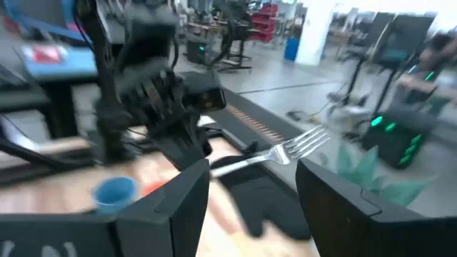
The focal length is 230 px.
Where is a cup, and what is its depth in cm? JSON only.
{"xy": [115, 193], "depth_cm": 48.4}
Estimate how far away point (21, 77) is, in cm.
104.6
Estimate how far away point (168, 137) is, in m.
0.264
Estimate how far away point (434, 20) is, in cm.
262.3
